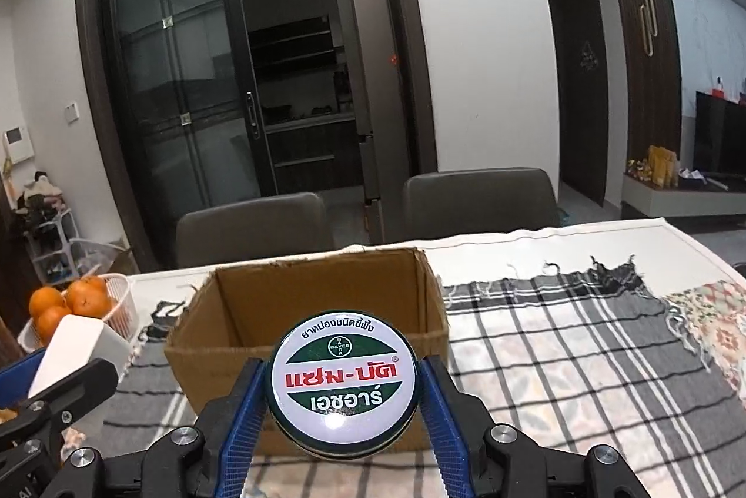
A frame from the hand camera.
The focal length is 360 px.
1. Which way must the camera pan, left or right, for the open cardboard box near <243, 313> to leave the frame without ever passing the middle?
right
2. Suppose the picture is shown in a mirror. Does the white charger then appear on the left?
no
